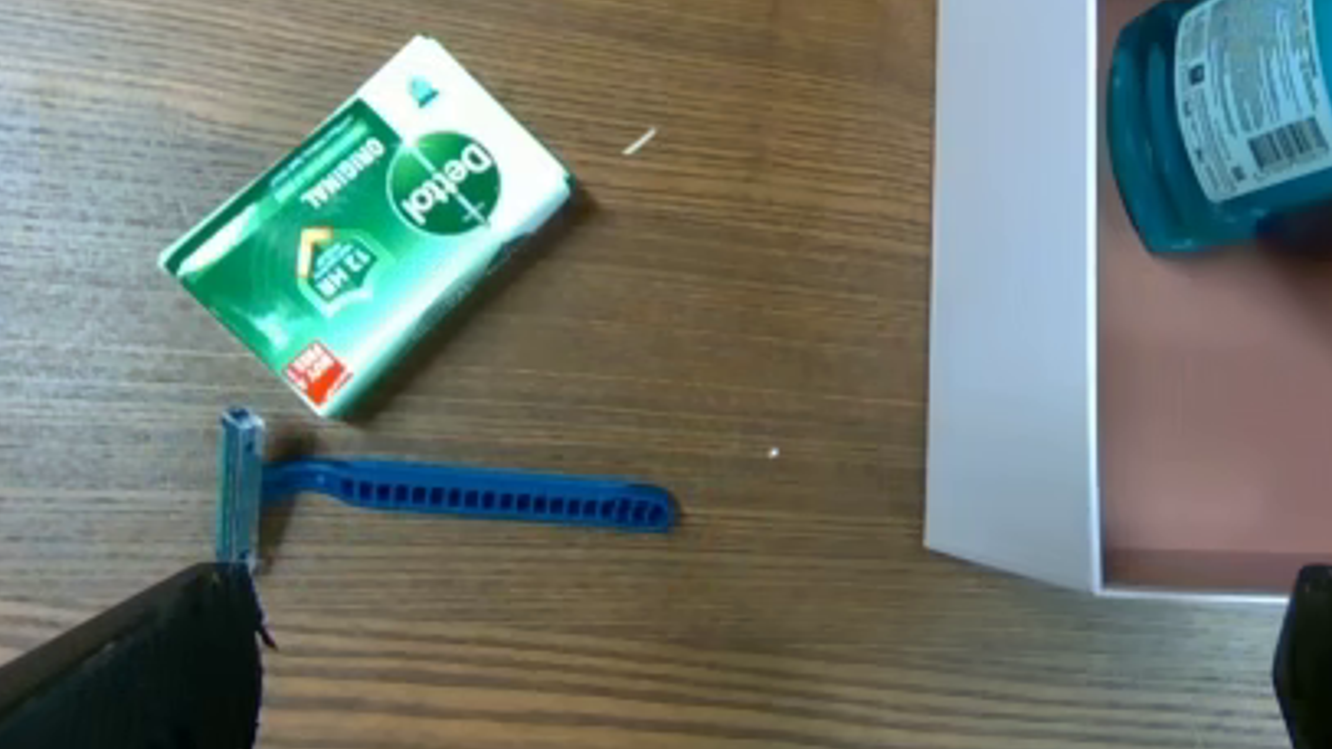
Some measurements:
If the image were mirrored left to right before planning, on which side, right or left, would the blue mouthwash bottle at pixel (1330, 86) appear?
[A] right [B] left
B
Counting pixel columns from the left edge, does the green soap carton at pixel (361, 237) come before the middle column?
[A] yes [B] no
A
